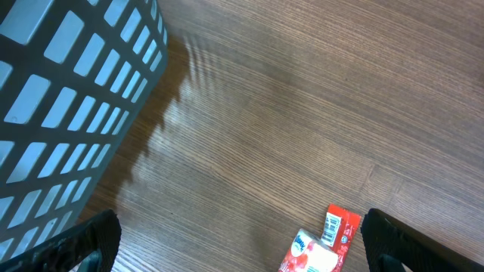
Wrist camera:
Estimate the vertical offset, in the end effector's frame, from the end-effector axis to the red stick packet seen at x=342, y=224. The gripper should go 13.3 cm down.
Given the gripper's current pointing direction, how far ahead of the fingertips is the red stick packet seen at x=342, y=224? Around 12.9 cm forward.
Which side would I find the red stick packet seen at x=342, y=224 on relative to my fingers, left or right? Right, I think.
